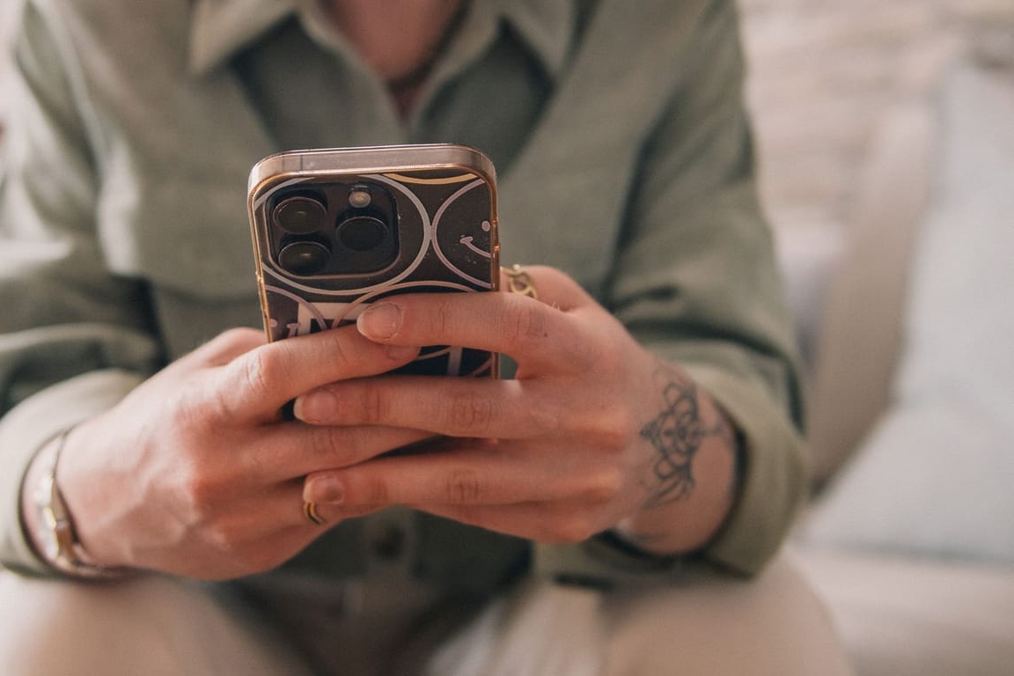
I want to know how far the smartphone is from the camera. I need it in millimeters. 355 millimeters
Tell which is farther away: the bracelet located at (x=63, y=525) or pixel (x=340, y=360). the bracelet located at (x=63, y=525)
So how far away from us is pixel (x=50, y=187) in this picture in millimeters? 568 millimeters
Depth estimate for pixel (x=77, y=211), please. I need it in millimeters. 567 millimeters
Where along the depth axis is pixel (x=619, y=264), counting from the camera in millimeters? 575 millimeters
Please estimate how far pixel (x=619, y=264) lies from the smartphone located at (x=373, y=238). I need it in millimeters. 247 millimeters
